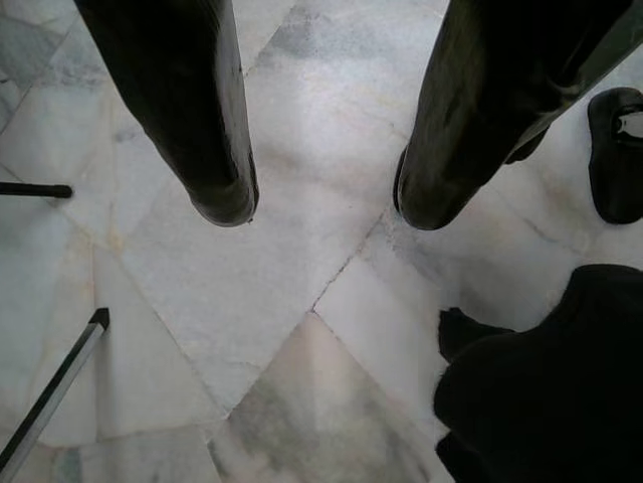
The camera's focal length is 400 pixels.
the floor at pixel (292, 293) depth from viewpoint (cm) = 61.6
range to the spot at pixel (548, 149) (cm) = 57.1
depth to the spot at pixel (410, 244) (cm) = 59.3
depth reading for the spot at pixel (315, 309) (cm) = 61.2
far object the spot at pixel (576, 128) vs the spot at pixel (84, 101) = spot at pixel (84, 101)
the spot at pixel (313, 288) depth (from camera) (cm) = 61.2
